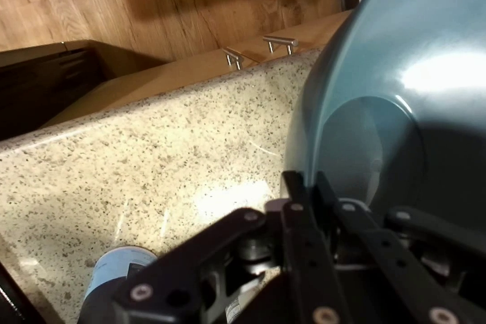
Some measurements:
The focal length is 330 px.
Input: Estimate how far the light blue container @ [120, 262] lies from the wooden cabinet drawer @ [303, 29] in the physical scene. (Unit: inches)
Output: 31
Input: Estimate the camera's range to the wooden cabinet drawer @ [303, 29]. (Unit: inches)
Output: 36
